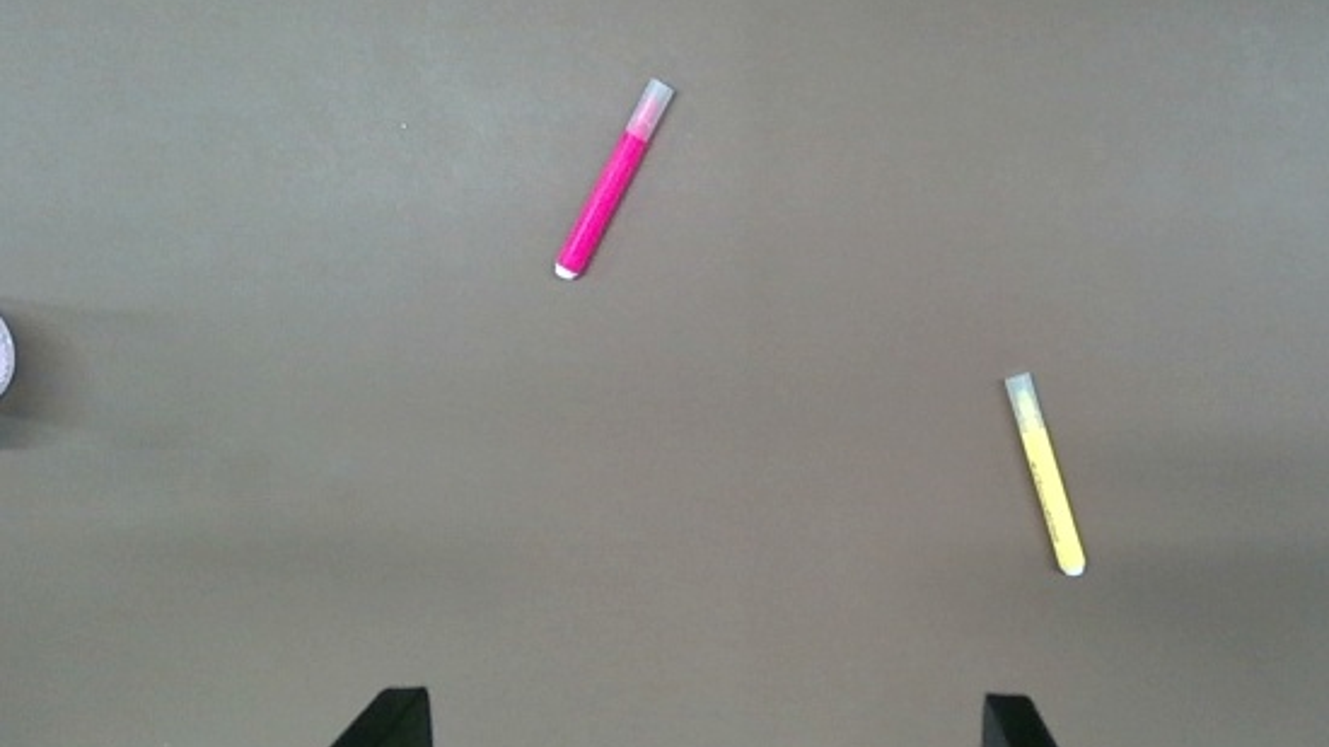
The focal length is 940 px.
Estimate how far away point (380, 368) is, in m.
0.606
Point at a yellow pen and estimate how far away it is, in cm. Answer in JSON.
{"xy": [1023, 395], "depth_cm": 57.6}
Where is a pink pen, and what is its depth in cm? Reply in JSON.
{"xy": [624, 160], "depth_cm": 56.8}
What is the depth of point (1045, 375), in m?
0.579
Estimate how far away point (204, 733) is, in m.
0.654
